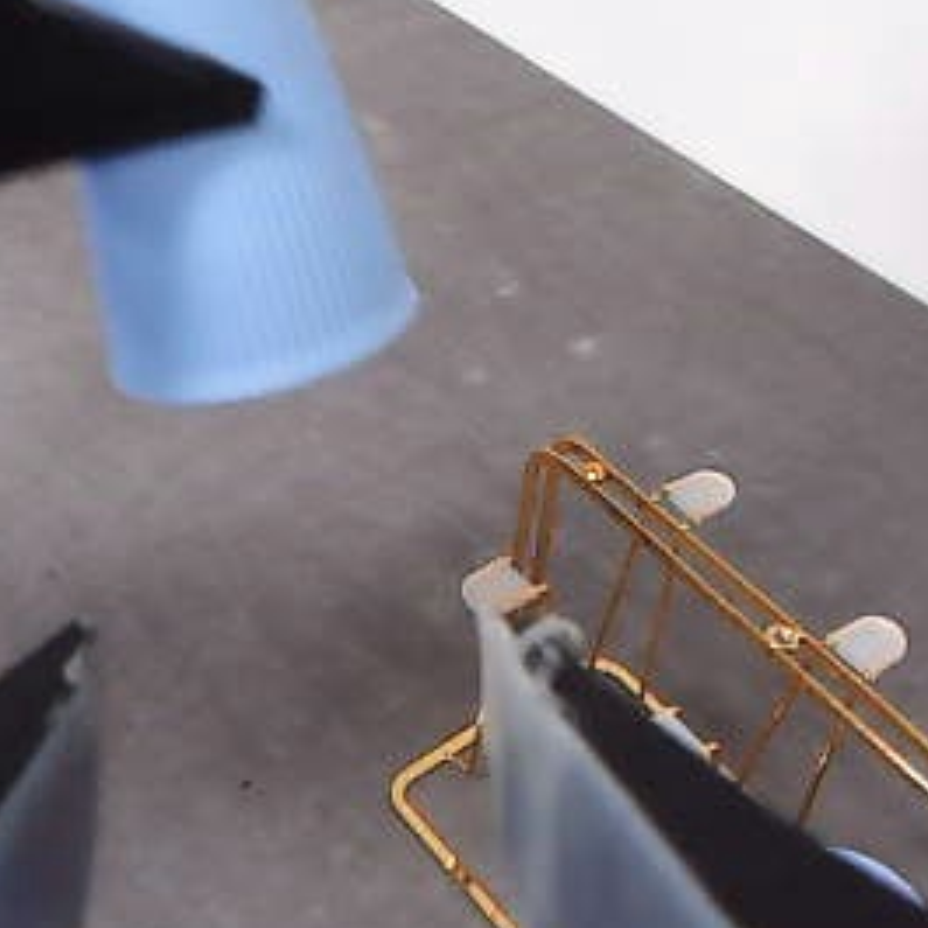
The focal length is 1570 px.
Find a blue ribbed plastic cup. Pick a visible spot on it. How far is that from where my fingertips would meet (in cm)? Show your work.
Where the fingertips would meet: at (334, 734), depth ~ 12.3 cm
Blue ribbed plastic cup: at (250, 274), depth ~ 39.5 cm
Forward = object depth - fingertip depth = 39.5 - 12.3 = 27.2 cm
Right of the fingertips ~ -1.9 cm
Down from the fingertips ~ -5.0 cm
Distance = sqrt(forward**2 + right**2 + down**2) = sqrt(27.2**2 + (-1.9)**2 + (-5.0)**2) = 27.7 cm
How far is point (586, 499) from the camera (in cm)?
78.9
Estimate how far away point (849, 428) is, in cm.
84.2
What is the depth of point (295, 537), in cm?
75.7
